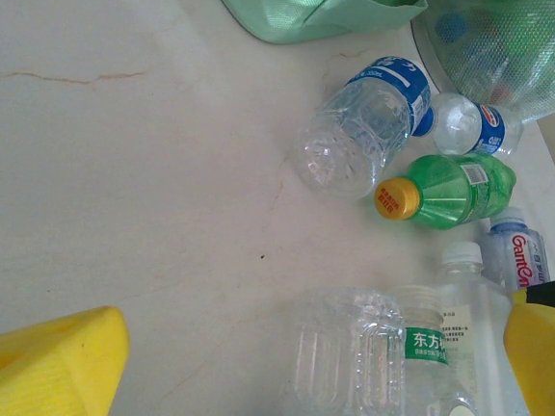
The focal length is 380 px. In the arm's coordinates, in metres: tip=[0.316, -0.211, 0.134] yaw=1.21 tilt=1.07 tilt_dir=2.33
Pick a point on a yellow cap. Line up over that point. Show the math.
Yellow cap: at (396, 199)
Going straight down, the gripper lands at: (160, 348)
Error right in the image ≈ 0.133 m
Error up in the image ≈ 0.097 m
Image right, in the arm's axes = (cos(yaw), sin(yaw)) = (cos(1.21), sin(1.21)) = (0.353, 0.936)
Image up, in the arm's axes = (-sin(yaw), cos(yaw)) = (-0.936, 0.353)
Move = error right * image right + error up * image up = 0.133 * (0.353, 0.936) + 0.097 * (-0.936, 0.353) = (-0.044, 0.159) m
New position = tip + move = (0.316, -0.211) + (-0.044, 0.159) = (0.272, -0.052) m
Distance to move = sqrt((-0.044)^2 + 0.159^2) = 0.165 m
Lined up already (within 0.02 m)? 0.165 >= 0.02, so no
